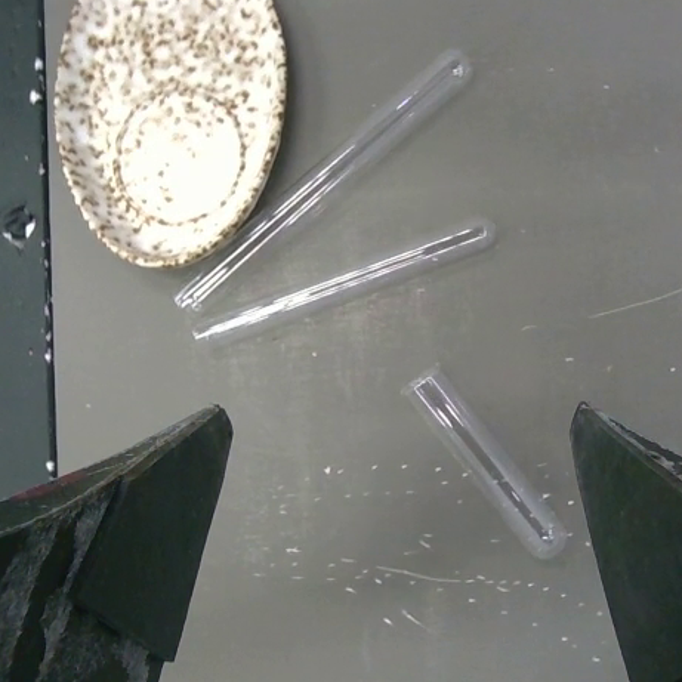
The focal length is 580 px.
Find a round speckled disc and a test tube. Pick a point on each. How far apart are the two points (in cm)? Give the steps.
Round speckled disc: at (172, 71), depth: about 28.3 cm
Test tube: at (446, 76), depth: about 28.2 cm
Difference across the image: about 13.5 cm
Depth difference = 28.3 - 28.2 = 0.1 cm
Total distance = sqrt(difference across the image^2 + depth difference^2) = sqrt(13.5^2 + 0.1^2) = 13.5 cm
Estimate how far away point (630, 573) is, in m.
0.112
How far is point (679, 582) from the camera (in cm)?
9.2
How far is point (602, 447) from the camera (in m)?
0.128
